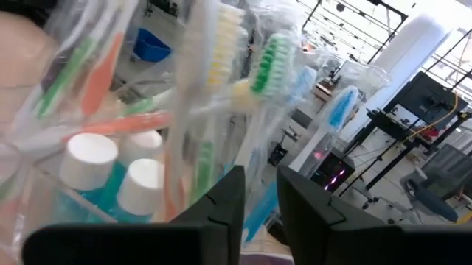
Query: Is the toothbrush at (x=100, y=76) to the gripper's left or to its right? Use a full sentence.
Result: To grasp the toothbrush at (x=100, y=76), the jaws have to slide left.
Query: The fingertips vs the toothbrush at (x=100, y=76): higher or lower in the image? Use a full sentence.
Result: In the image, the fingertips appear lower than the toothbrush at (x=100, y=76).
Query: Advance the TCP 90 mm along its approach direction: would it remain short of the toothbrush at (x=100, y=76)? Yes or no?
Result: no
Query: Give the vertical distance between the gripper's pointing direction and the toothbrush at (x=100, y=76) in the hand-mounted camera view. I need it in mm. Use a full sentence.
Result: The up/down offset of the toothbrush at (x=100, y=76) from the tool axis, in the gripper's own frame, is 38 mm up.
